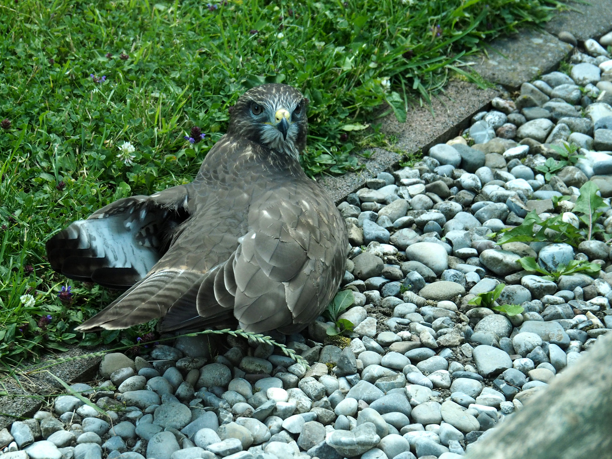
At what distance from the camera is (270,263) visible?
10.0ft

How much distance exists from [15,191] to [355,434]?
2.38 metres

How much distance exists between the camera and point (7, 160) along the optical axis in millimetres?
3787

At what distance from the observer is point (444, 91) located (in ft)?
17.4

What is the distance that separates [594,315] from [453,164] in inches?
63.7

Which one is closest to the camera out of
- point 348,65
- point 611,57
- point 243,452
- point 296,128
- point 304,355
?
point 243,452

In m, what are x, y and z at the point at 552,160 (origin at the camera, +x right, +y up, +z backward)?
(1.72, 0.48, -4.62)

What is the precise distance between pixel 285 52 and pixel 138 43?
3.69ft

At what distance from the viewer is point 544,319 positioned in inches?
137

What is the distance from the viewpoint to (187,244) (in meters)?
3.27

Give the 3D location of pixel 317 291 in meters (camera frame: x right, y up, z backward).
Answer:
(0.06, -0.30, -3.20)

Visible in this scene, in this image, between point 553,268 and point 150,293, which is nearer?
point 150,293

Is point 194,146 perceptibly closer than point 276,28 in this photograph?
Yes

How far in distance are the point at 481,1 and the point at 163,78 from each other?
9.17 ft

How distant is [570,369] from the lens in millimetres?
1444

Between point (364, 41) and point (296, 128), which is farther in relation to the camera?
point (364, 41)

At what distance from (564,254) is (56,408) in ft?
9.22

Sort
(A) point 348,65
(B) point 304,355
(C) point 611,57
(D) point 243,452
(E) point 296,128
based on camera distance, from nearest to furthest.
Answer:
(D) point 243,452, (B) point 304,355, (E) point 296,128, (A) point 348,65, (C) point 611,57

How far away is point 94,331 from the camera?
9.58ft

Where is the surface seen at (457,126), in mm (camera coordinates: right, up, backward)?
(1161, 792, -5086)

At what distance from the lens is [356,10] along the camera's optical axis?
17.4 feet

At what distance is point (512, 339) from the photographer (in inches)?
131

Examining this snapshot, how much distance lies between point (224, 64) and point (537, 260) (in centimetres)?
255
